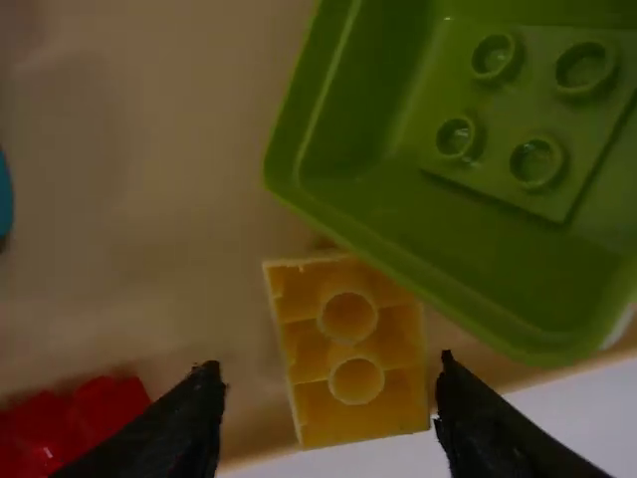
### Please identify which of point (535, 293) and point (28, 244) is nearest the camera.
Point (535, 293) is closer to the camera.

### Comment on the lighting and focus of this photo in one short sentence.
The photo is dim and slightly blurry.

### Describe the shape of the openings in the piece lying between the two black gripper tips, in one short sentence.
It has two round, tube-like openings side by side.

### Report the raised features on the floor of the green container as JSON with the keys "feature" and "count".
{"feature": "round hollow studs", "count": 4}

